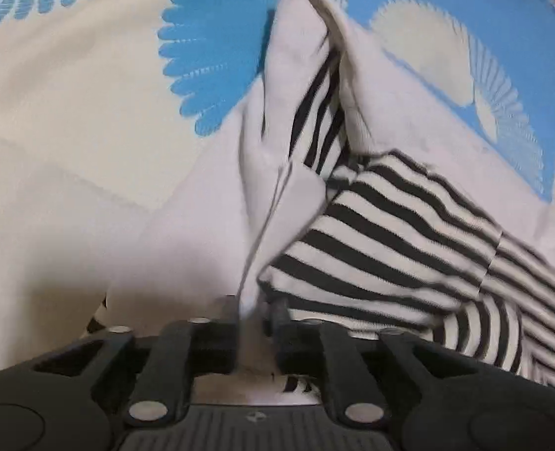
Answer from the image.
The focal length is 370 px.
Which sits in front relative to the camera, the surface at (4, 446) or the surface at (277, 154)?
the surface at (4, 446)
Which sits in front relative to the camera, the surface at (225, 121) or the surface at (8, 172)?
the surface at (8, 172)
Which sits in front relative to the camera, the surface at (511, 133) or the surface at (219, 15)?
the surface at (219, 15)
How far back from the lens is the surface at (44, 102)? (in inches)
about 6 inches
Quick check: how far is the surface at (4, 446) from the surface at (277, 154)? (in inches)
about 7 inches
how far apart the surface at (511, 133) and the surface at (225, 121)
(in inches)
about 12 inches
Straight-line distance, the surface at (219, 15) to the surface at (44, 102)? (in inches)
about 5 inches
